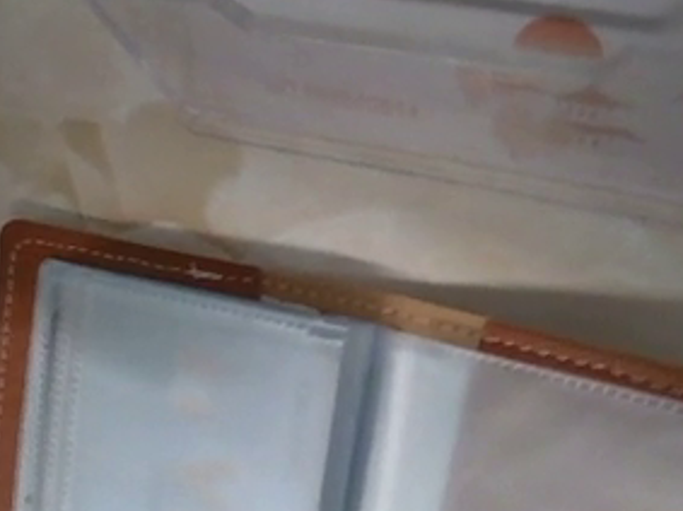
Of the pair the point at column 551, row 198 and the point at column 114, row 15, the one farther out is the point at column 114, row 15.
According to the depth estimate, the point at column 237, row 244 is 18.1 cm from the camera.
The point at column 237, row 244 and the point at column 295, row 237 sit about 1.2 cm from each other.
